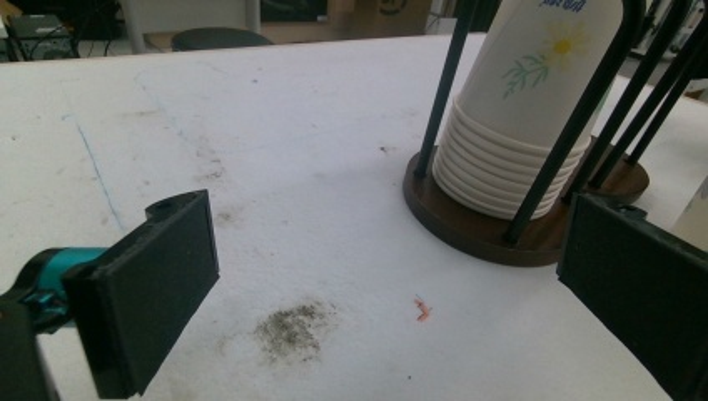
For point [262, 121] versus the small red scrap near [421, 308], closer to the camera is the small red scrap near [421, 308].
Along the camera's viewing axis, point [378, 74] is 15.7 in out.
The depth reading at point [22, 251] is 6.0 in.
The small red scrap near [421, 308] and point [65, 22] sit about 70.1 in from each other.
